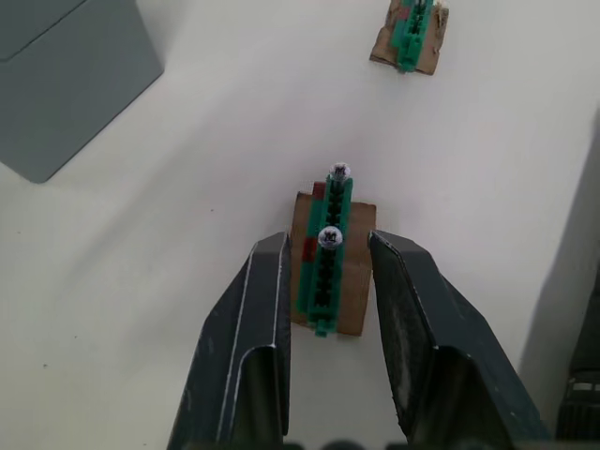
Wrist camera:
For this image, is the camera closer to pixel (78, 117) or not, when compared with pixel (65, 352)? Return a boolean.

False

For this image, is the camera closer to pixel (107, 127) or not, when compared with pixel (548, 333)? Return a boolean.

False

Please tell me the depth of pixel (238, 193) as seen from the camera. Give it in cm. Round it. Digits only.

12

